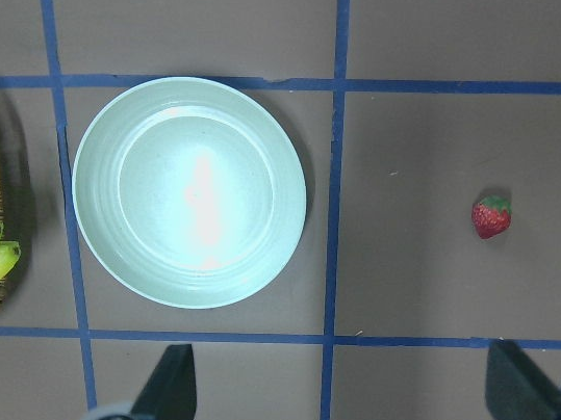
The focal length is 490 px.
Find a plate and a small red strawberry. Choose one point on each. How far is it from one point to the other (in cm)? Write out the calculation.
Plate: at (188, 188), depth ≈ 42.7 cm
Small red strawberry: at (491, 212), depth ≈ 41.2 cm
Offset in the image plane ≈ 26.1 cm
Depth offset = 42.7 - 41.2 = 1.5 cm
Straight-line distance = sqrt(offset in the image plane^2 + depth offset^2) = sqrt(26.1^2 + 1.5^2) = 26.1 cm
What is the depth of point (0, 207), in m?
0.408
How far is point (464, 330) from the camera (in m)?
0.470
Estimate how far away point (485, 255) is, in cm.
44.8
